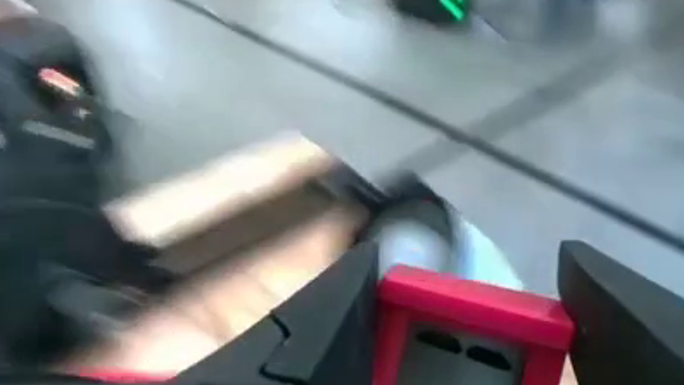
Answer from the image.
1. Could you estimate how far the surface at (517, 107) is from the camera (m)? Answer in JSON.
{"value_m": 2.66}
2. Camera distance of the surface at (681, 128) (m)? Answer in JSON.
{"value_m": 2.38}
3. From where the camera sits, does the surface at (249, 76) lie nearer than the surface at (292, 368)? Answer in JSON.
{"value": false}
4. Distance between the surface at (249, 76) and the surface at (292, 368) please
[m] Answer in JSON.
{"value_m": 3.24}
5. Report the depth value at the surface at (614, 44). [m] Answer in JSON.
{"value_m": 3.19}
